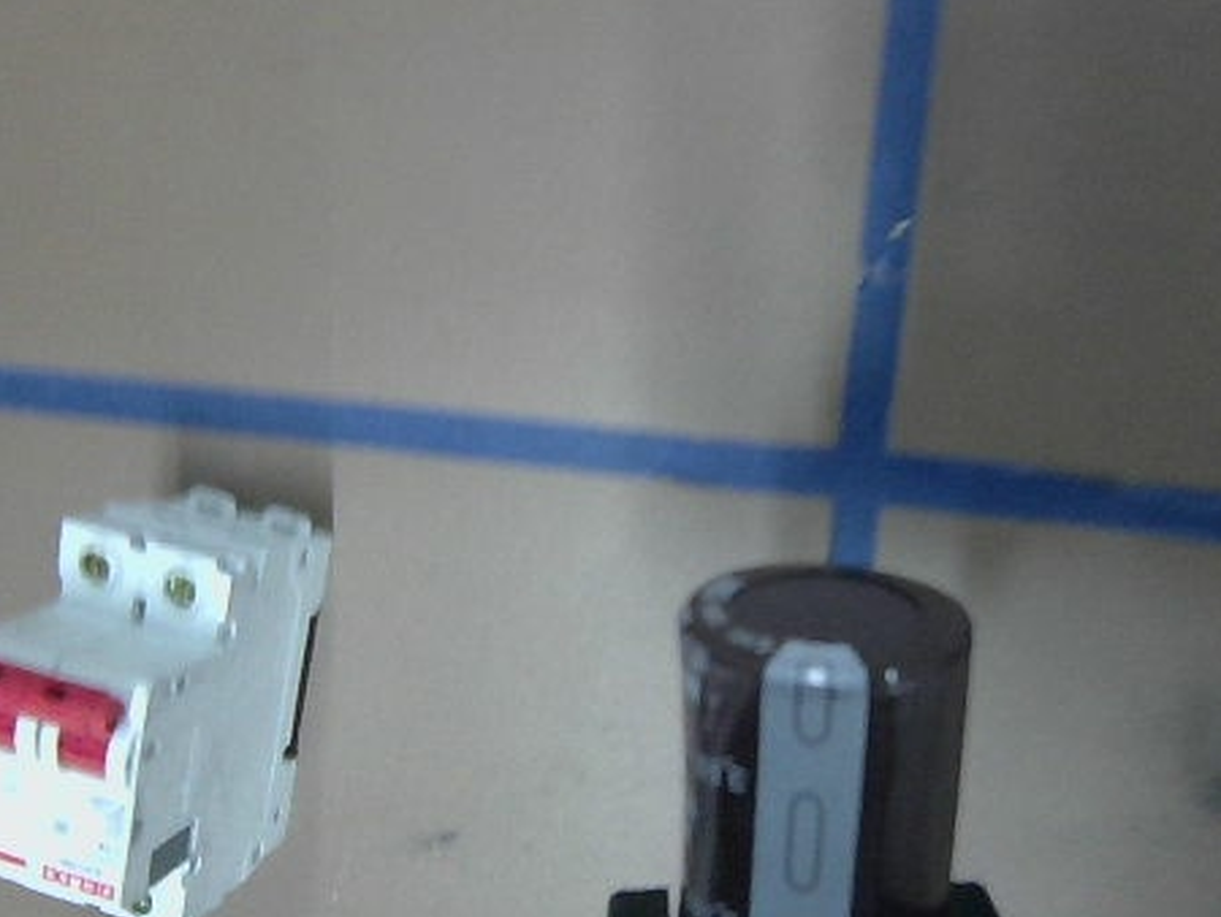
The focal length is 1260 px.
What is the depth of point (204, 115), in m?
0.258
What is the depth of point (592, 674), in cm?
26.6
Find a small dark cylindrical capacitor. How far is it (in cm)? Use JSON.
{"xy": [826, 674], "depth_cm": 12.4}
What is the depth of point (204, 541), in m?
0.233
